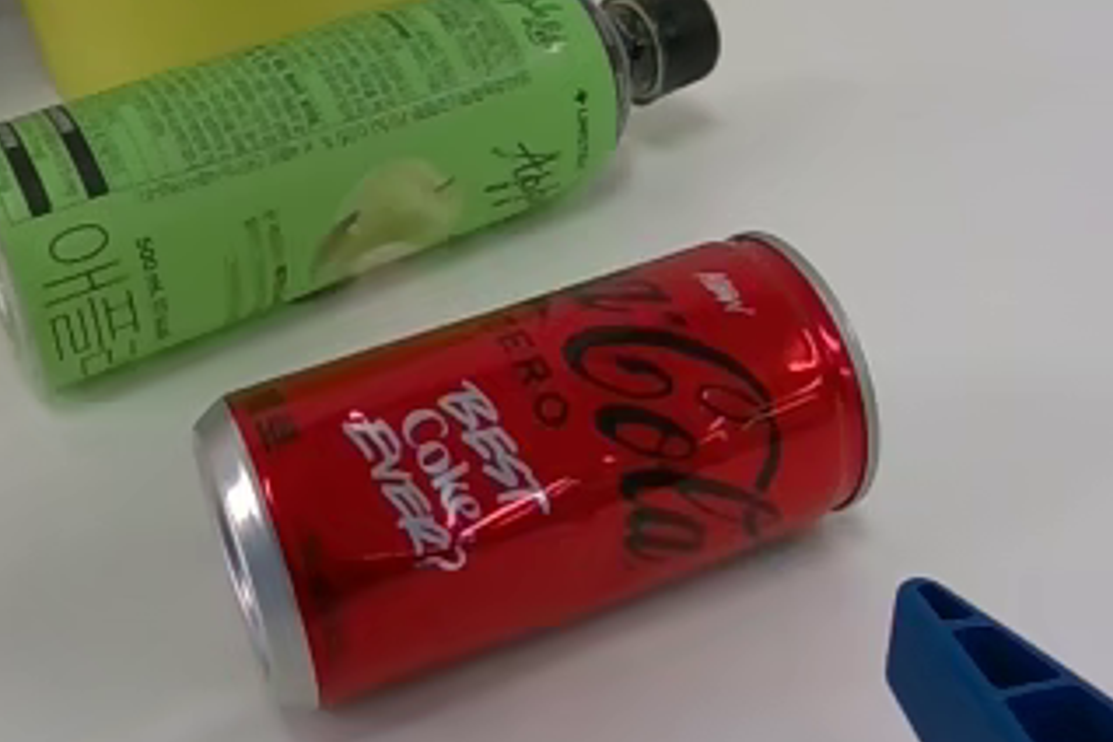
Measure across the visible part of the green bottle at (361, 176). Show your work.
True span ≈ 5.9 cm
Edge pixels: (314, 33), (389, 259)
Apparent span = √((389 - 314)² + (259 - 33)²) = 238 px
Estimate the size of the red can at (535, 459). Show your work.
True span ≈ 10.6 cm
Edge pixels: (232, 569), (854, 345)
Apparent span = √((854 - 232)² + (569 - 345)²) = 661 px
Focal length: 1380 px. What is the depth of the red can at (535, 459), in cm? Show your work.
Depth = focal length · true span / apparent span = 1380 · 10.6 / 661 = 22.1 cm
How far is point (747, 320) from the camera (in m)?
0.223
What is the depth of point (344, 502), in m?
0.204
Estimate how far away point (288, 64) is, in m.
0.330
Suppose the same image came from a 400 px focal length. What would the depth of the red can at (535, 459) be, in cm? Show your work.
Depth = focal length · true span / apparent span = 400 · 10.6 / 661 = 6.4 cm
